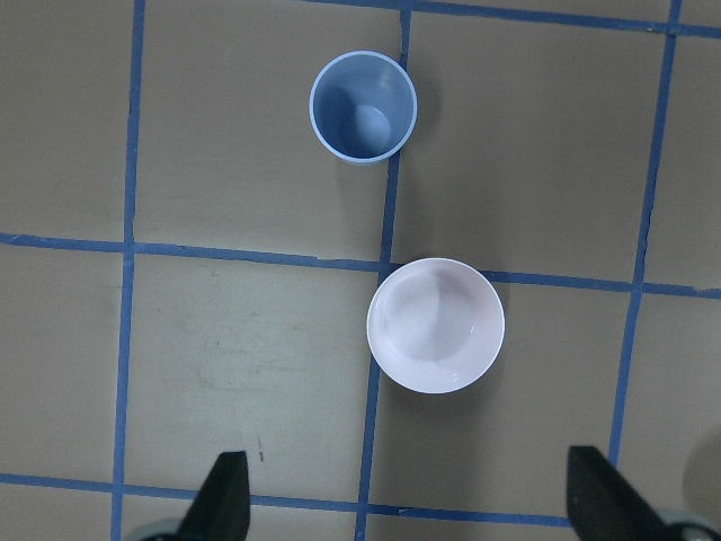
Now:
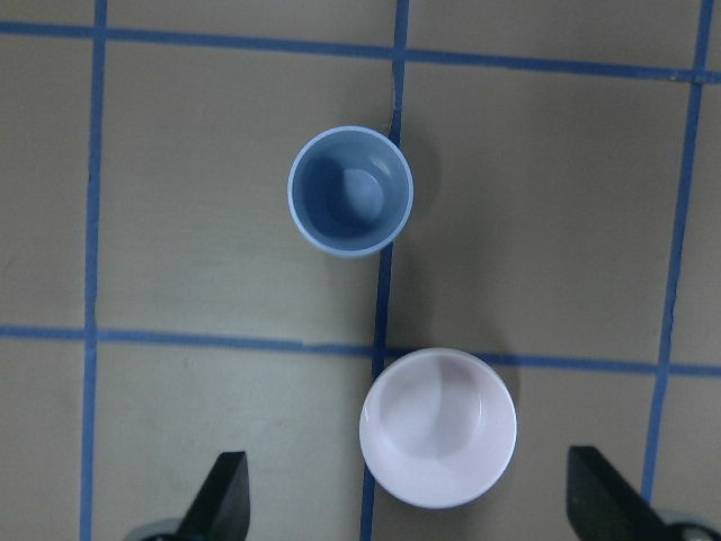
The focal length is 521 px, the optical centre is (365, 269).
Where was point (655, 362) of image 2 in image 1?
[630, 282]
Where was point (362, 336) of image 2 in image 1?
[370, 253]
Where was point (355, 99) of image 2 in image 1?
[367, 41]
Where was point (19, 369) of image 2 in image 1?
[65, 276]
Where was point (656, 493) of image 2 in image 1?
[630, 397]
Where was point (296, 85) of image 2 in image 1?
[316, 27]
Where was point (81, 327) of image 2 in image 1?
[121, 240]
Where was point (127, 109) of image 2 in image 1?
[167, 46]
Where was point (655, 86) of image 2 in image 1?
[632, 33]
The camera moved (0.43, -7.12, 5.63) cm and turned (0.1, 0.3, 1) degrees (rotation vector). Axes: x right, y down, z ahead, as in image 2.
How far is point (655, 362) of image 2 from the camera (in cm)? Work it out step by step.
Same point in image 1: (630, 282)
Lens distortion: small
Corrected for the turn = (630, 282) rotated by (-0.1, -0.3, -1) degrees = (627, 278)
Disparity in y = 278 - 362 = -84 px
Pixels from centre = 278 - 269 = 9 px
Depth = (focal length * move down - pixels from centre * move ahead) / disparity = (521 * (-7.12) - 9 * 5.63) / (-84) = (-3709.52 - 50.67) / (-84) = -3760.19 / (-84) = 44.8 cm
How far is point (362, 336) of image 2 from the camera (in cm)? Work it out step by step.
Same point in image 1: (370, 253)
Lens distortion: small
Corrected for the turn = (370, 253) rotated by (-0.1, -0.3, -1) degrees = (367, 254)
Disparity in y = 254 - 336 = -82 px
Pixels from centre = 254 - 269 = -15 px
Depth = (focal length * move down - pixels from centre * move ahead) / disparity = (521 * (-7.12) - (-15) * 5.63) / (-82) = (-3709.52 - (-84.45)) / (-82) = -3625.07 / (-82) = 44.2 cm
